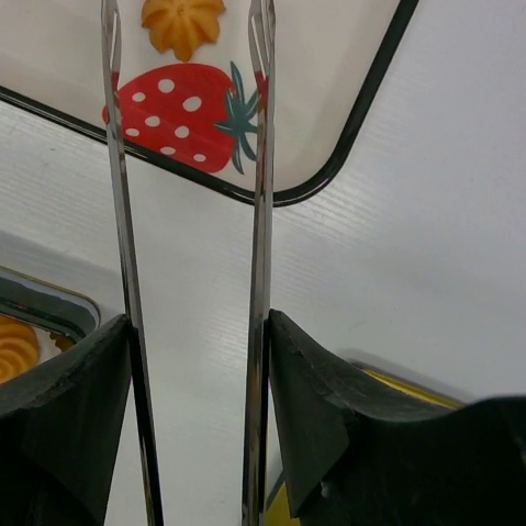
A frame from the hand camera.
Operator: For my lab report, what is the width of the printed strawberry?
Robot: around 69 mm
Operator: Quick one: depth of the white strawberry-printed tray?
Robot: around 218 mm
